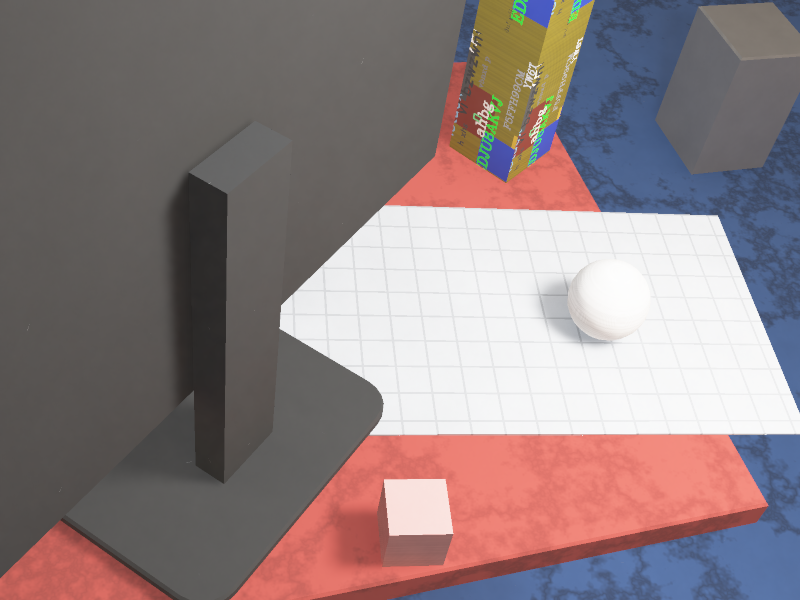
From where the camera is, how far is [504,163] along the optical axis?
991mm

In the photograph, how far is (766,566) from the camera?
1676 millimetres

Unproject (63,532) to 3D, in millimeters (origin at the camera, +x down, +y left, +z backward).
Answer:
(154, 223, -709)

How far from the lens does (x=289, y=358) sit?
81.6 cm

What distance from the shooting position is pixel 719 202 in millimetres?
2258

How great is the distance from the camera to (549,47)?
0.902 meters

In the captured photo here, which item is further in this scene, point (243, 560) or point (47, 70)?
point (243, 560)

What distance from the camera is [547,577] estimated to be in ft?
5.295

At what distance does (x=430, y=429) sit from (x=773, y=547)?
1.106 m

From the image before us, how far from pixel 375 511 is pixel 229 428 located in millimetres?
127

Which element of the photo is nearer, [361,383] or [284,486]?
[284,486]

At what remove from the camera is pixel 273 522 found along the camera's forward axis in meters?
0.721

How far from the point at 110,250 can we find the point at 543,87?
525mm

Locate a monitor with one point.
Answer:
(191,261)

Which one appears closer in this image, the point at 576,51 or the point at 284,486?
the point at 284,486

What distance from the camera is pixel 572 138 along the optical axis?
92.12 inches

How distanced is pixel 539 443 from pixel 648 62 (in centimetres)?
195.7

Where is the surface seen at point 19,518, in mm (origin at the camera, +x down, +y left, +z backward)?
(116, 202, -570)
